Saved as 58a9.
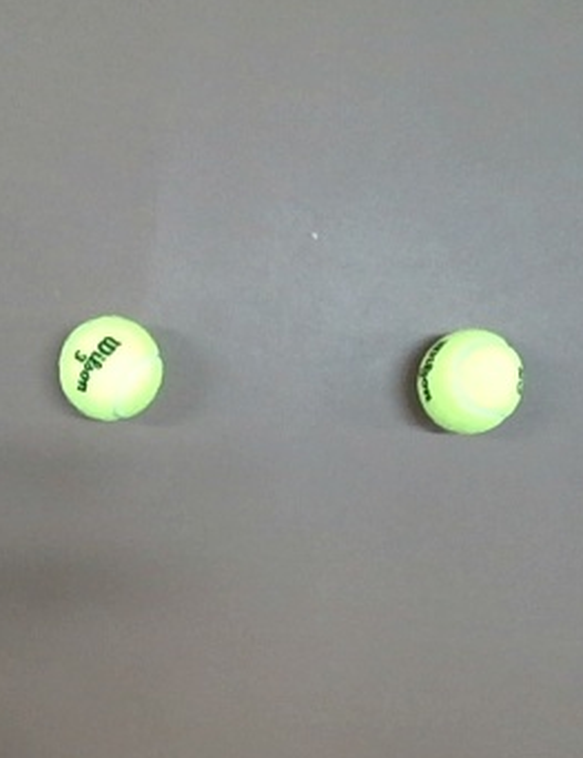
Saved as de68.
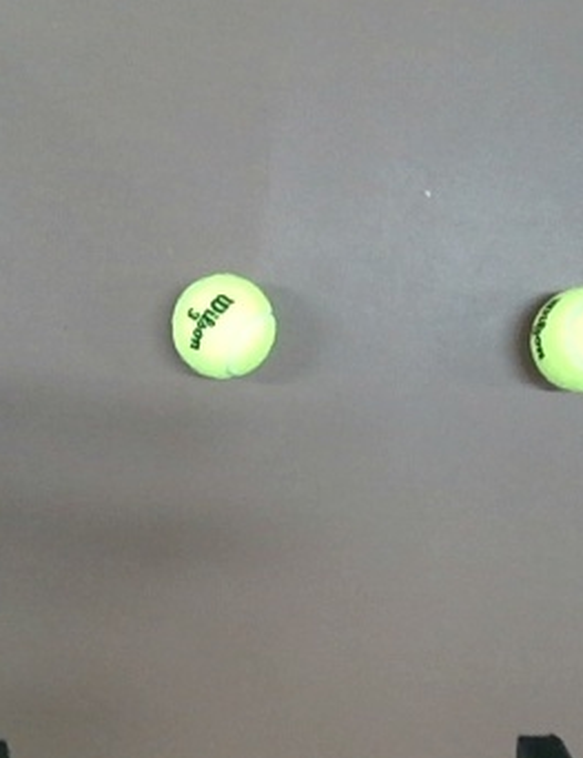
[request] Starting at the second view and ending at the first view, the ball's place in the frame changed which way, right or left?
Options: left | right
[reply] left
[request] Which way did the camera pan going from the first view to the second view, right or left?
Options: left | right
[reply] left
